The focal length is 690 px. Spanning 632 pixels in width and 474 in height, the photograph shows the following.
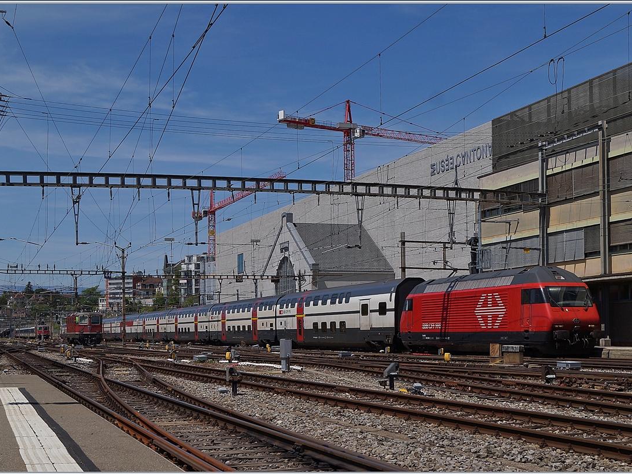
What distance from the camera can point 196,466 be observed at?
27.6 ft

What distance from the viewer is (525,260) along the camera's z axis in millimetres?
43361

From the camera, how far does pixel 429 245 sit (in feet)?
192

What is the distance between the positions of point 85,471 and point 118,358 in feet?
90.7

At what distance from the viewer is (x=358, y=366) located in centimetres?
2401

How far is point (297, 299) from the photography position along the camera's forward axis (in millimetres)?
41614

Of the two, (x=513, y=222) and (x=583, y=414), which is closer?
(x=583, y=414)

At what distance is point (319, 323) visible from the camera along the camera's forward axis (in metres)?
38.3

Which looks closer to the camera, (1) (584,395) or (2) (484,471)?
(2) (484,471)

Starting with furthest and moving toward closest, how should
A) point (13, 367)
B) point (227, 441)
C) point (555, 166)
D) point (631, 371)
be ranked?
point (555, 166) → point (13, 367) → point (631, 371) → point (227, 441)

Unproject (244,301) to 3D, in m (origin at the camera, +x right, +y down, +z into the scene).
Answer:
(-5.38, 4.83, 51.92)

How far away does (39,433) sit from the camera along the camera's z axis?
35.7ft

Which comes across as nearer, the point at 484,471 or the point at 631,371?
the point at 484,471

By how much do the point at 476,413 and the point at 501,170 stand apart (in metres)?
35.2

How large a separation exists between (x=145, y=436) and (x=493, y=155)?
134ft

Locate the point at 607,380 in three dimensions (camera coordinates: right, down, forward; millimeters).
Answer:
(7472, 3681, 17780)

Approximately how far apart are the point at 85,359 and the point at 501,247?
2386 cm

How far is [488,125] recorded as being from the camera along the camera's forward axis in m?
49.6

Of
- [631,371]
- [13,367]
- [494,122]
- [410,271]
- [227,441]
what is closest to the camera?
[227,441]

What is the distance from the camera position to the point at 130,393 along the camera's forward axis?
1850 cm

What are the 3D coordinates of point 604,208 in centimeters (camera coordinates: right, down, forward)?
(1528, -151, 3673)

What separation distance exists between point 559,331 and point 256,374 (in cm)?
1064

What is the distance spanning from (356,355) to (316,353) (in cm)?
540
